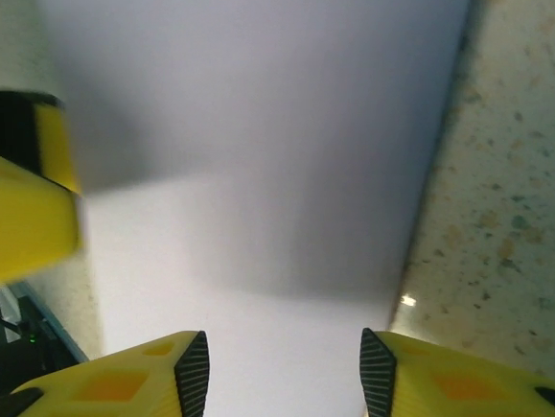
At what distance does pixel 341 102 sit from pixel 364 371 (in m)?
0.069

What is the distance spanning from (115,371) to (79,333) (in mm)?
309

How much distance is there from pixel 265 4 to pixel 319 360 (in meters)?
0.114

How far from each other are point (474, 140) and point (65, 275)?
34.3cm

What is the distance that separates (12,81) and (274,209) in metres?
0.333

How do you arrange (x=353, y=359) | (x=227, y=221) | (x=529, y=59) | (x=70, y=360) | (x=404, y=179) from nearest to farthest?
(x=529, y=59), (x=404, y=179), (x=353, y=359), (x=227, y=221), (x=70, y=360)

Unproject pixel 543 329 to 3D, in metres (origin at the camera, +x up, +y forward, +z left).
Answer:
(-0.025, 0.078, -0.056)

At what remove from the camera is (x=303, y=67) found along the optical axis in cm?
10.7

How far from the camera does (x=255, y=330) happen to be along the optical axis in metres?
0.146

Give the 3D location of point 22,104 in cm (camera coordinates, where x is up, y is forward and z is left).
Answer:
(3.7, 13.4, 9.1)

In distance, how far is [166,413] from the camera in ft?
0.212

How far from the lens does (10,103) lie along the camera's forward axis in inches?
5.32

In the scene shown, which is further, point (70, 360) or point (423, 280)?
point (70, 360)

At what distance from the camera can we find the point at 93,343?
1.001 ft

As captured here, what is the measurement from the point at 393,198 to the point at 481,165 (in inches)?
0.89

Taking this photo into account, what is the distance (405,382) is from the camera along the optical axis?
0.064 meters

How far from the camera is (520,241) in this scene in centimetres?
7.8

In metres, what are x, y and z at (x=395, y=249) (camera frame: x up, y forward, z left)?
(-0.011, 0.098, -0.031)

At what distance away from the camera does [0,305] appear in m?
0.518

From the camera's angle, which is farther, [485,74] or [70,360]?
[70,360]

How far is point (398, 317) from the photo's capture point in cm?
10.2

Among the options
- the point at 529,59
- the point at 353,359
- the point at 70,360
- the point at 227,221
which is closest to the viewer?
the point at 529,59

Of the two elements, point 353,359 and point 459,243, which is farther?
point 353,359
